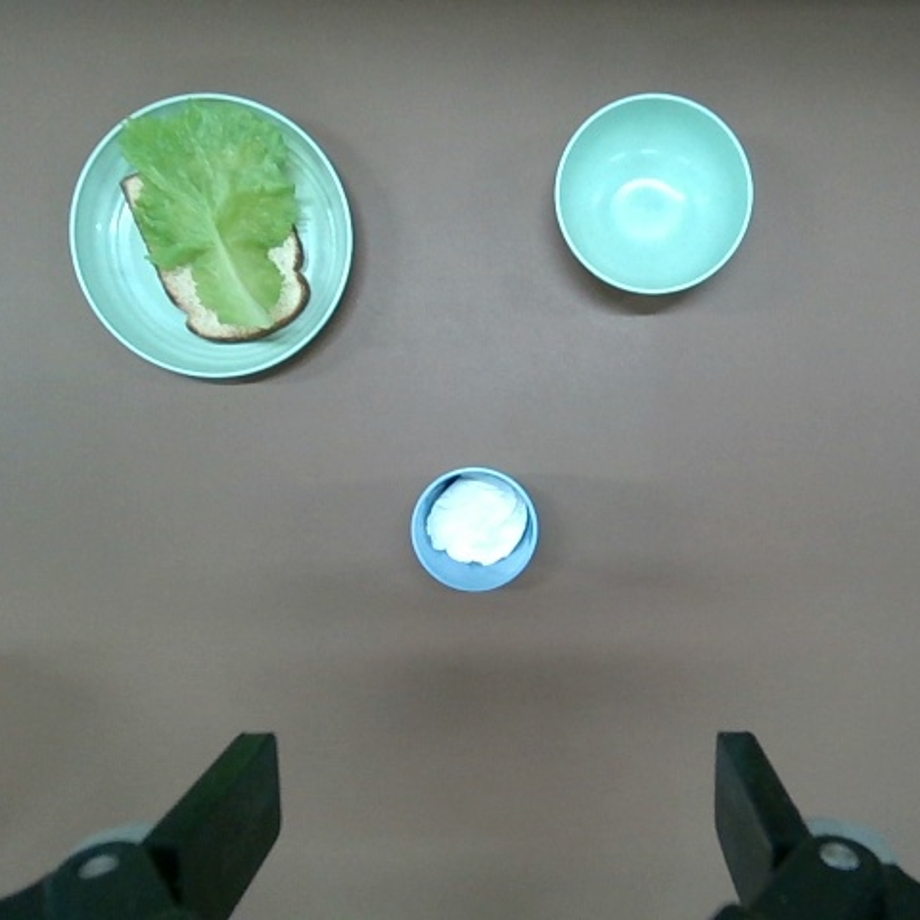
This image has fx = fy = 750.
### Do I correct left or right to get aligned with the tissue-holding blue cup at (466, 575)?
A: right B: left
B: left

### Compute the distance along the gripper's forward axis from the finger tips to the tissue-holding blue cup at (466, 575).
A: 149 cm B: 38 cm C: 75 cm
B: 38 cm

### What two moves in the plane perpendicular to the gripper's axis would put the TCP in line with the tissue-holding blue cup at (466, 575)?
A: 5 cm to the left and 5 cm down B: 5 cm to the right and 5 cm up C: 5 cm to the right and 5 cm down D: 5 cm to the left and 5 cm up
A: 5 cm to the left and 5 cm down

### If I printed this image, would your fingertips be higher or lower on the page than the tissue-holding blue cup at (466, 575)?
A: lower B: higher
A: lower

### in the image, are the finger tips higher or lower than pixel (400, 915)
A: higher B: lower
A: higher

